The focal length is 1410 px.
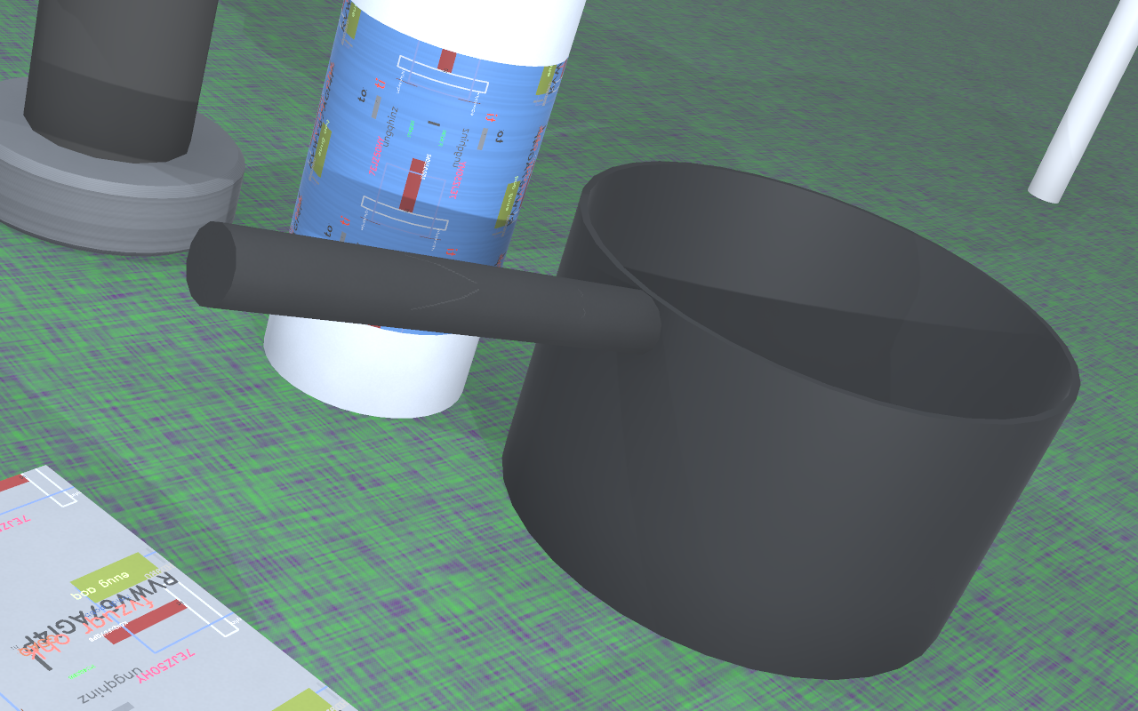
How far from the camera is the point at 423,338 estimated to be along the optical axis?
562mm

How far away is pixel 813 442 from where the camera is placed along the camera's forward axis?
458 mm

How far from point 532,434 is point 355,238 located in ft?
0.332

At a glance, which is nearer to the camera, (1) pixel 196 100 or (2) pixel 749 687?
(2) pixel 749 687

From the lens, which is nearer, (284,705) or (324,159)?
(284,705)

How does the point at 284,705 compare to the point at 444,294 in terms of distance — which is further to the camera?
the point at 444,294

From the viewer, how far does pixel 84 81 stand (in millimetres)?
607

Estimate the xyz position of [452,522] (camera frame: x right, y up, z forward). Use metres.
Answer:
(-0.043, -0.062, 0.526)

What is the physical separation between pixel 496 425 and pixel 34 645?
0.327 metres

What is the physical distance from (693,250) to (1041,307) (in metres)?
0.417

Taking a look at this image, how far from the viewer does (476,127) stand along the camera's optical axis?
520 millimetres

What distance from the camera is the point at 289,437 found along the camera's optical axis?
542 millimetres

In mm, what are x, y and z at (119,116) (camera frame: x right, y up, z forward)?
(-196, 104, 616)

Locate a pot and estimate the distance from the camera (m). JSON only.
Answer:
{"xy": [714, 433], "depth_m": 0.468}

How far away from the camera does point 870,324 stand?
0.637m

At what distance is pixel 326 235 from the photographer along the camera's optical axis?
1.792 feet

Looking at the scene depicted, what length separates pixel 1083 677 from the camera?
0.565 m

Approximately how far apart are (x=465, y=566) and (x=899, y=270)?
0.246 meters
